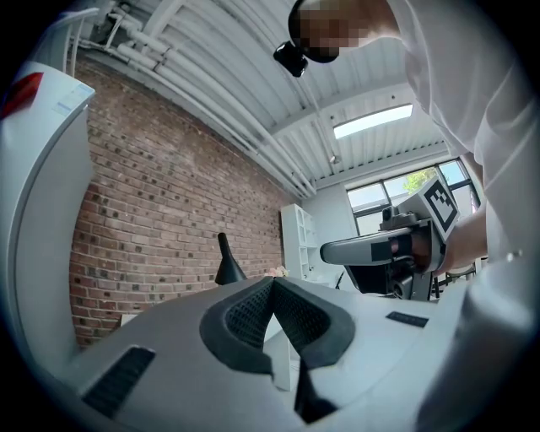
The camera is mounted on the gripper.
Q1. What is the Euclidean distance between point (274, 145) and point (222, 121) (metres)? Answer in a sentence.
A1. A string stretched from point (274, 145) to point (222, 121) would measure 0.72 m.

Q2. What distance separates the point located at (226, 263) from point (218, 179) (metres)? Answer in a sentence.
A2. Going straight from the point located at (226, 263) to point (218, 179) covers 0.99 m.

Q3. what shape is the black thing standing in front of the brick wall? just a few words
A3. a cone with a long narrow neck

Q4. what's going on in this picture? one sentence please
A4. a fisheye view from a gripper in a room with a brick wall and a white ceiling, with a person in white on the right holding another gripper device.

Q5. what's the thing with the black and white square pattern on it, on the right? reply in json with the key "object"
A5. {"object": "hand-held gripper device"}

Q6. Next, the distance between point (299, 309) and point (354, 197). (Unit: metres) Answer in a sentence.
A6. The distance from point (299, 309) to point (354, 197) is 3.40 m.

Q7. Can you tell how far the point located at (226, 263) is from the camera (metres)? Answer in a sentence.
A7. From the viewpoint of this photo, the point located at (226, 263) is 0.50 m away.

